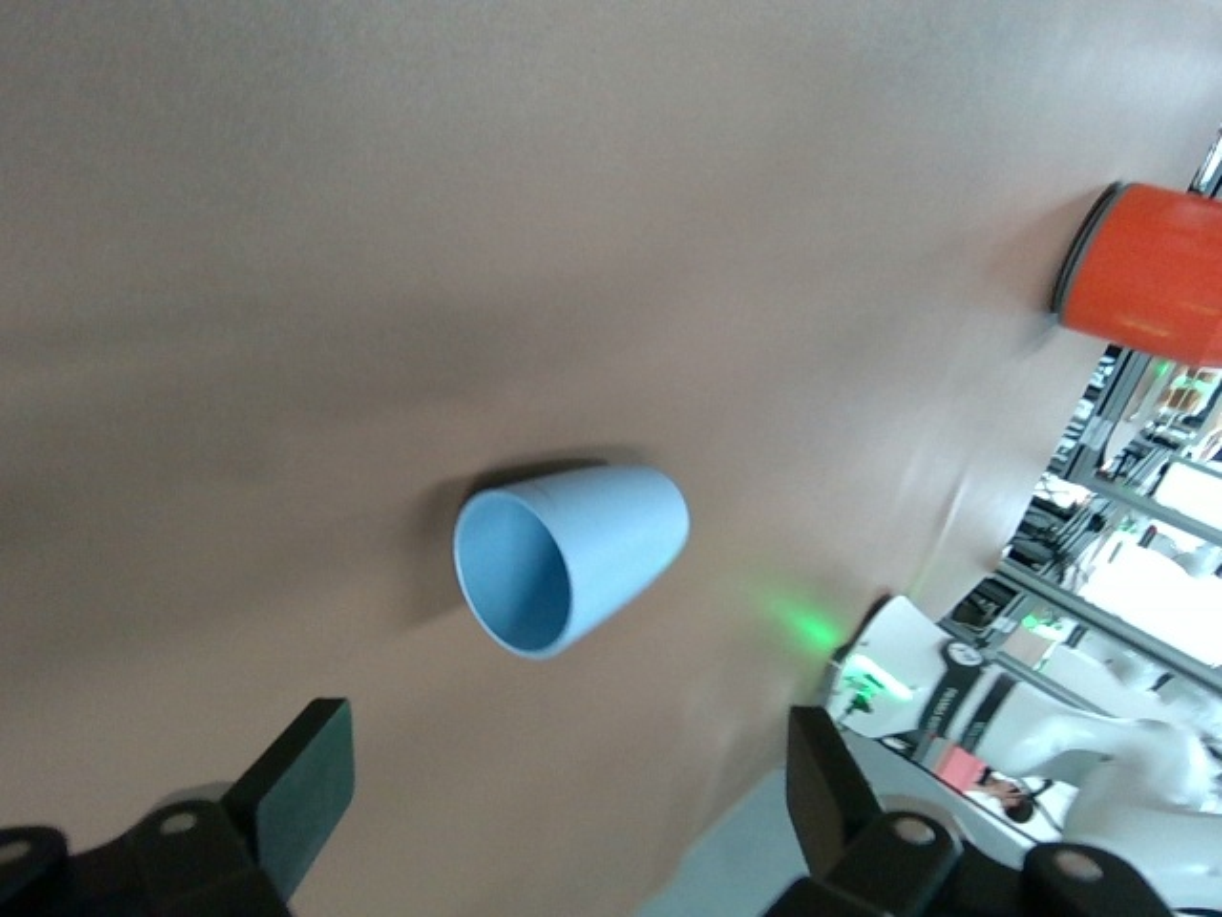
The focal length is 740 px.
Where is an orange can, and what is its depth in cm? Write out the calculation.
Position in the image: (1138, 281)
Edge pixels: (1132, 348), (1171, 192)
Span in the image = sqrt((1171 - 1132)^2 + (348 - 192)^2) = 161 px
Actual span ≈ 17.8 cm
Distance = focal length * actual span / span in the image = 740 * 17.8 / 161 = 81.8 cm
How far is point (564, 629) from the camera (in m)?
0.33
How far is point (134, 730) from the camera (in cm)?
27.3
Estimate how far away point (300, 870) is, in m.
0.13
